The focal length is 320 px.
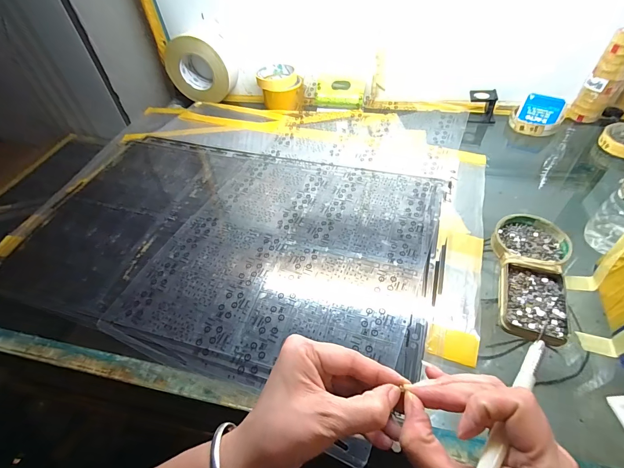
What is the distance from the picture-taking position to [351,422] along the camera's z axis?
0.640ft

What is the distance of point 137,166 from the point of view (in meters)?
0.580

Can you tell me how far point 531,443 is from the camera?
164mm

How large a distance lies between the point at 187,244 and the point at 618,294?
50.4 centimetres

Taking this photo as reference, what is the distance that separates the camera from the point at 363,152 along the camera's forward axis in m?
0.568

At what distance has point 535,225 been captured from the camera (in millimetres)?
427

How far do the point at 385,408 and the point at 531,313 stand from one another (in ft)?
0.801

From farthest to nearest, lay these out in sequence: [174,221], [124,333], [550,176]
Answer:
[550,176] → [174,221] → [124,333]

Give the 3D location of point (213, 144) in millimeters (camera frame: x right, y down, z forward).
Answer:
(-190, -172, 622)

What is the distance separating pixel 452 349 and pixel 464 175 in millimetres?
292

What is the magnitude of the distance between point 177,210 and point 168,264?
10.6 cm

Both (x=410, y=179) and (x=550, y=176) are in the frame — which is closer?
(x=410, y=179)

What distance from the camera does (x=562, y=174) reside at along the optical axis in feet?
2.347

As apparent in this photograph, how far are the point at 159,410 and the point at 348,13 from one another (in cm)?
95.2

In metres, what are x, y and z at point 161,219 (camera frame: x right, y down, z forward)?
(-0.224, -0.021, 0.480)

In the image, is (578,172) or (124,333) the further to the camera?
(578,172)

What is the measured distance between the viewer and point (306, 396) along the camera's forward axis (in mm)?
209

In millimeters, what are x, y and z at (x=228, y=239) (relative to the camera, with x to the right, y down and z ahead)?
(-115, 8, 443)

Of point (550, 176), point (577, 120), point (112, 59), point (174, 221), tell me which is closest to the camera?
point (174, 221)

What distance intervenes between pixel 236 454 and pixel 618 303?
0.395 meters

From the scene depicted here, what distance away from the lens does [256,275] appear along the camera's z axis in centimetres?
40.1

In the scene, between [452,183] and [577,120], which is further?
[577,120]

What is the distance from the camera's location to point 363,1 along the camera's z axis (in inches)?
27.40
